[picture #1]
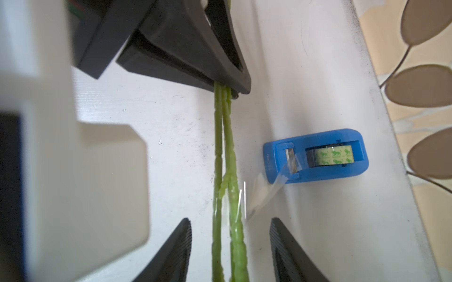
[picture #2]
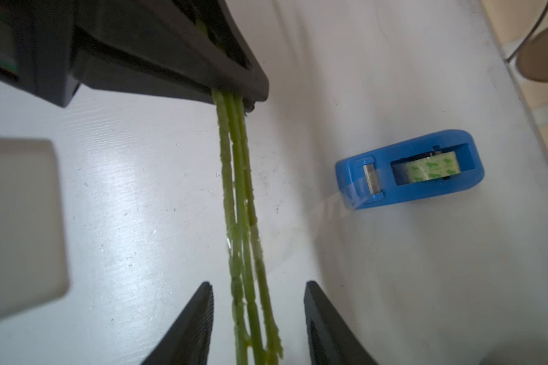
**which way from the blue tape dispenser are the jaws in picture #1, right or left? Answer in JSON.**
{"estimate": "left"}

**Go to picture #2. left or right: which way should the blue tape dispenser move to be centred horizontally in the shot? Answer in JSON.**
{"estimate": "left"}

